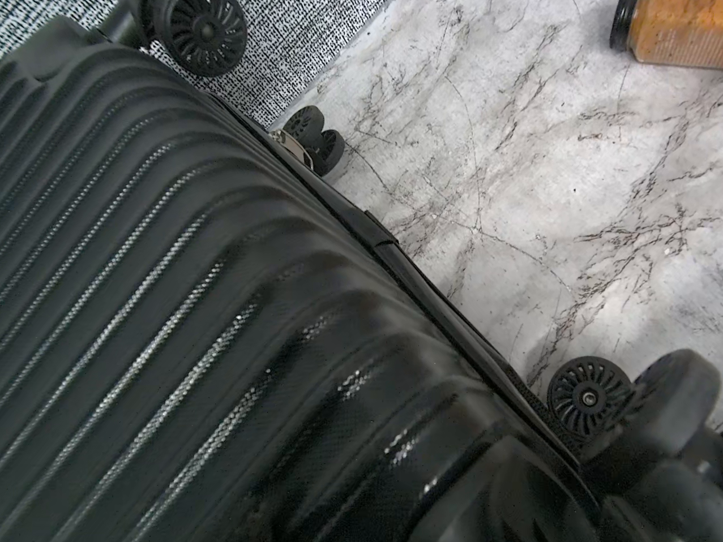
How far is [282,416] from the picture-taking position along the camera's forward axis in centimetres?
10.5

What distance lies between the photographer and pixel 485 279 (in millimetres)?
288

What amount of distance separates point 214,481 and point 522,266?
0.243 meters

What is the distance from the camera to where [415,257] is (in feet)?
1.046

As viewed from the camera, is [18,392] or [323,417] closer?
[323,417]

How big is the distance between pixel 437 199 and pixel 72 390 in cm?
26.1

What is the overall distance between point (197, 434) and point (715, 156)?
1.113 feet

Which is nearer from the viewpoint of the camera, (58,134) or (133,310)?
(133,310)

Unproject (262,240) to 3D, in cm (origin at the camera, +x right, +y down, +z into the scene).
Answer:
(-3.0, -0.8, 12.9)

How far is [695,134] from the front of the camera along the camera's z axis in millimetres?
245

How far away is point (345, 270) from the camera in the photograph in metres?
0.124

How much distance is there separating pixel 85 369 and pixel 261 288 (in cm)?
6.7

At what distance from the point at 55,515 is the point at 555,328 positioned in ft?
0.878

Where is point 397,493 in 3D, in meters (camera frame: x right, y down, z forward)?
(0.009, 0.051, 0.090)

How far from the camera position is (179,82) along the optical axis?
0.192 meters

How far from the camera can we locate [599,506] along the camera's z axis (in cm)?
9.2

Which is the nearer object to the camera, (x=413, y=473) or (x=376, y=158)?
(x=413, y=473)

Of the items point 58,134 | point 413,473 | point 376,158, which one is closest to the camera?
point 413,473

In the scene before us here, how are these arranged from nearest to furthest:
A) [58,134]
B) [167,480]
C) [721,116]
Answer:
[167,480], [58,134], [721,116]

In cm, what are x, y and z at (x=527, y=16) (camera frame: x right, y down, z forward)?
(14.5, -20.7, 32.7)

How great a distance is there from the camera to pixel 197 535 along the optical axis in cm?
10.5

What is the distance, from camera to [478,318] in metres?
0.283

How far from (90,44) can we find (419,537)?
0.252m
